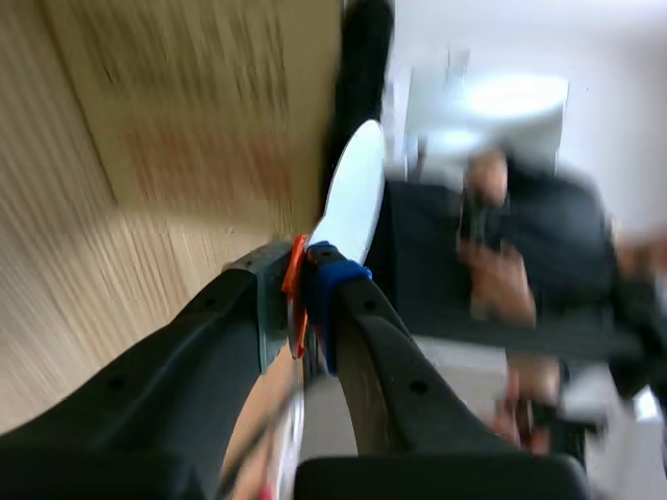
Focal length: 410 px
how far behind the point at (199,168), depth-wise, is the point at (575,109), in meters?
2.24
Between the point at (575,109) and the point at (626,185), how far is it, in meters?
0.54
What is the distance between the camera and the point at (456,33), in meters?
2.40
